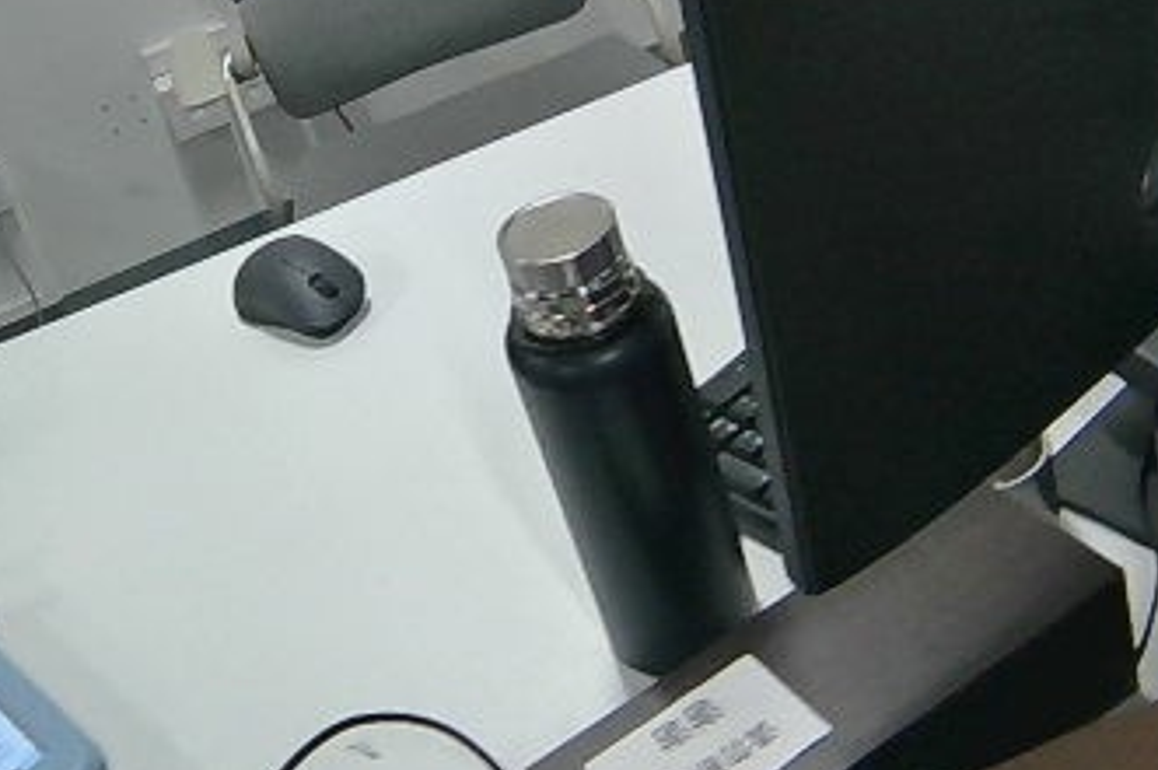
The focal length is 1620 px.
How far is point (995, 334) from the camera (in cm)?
54.8
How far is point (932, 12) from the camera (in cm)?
46.8
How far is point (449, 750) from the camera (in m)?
0.723
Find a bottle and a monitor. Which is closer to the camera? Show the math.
Bottle: at (592, 337), depth ≈ 62.7 cm
Monitor: at (1037, 12), depth ≈ 49.7 cm
Comparison: 49.7 < 62.7
Closer: monitor
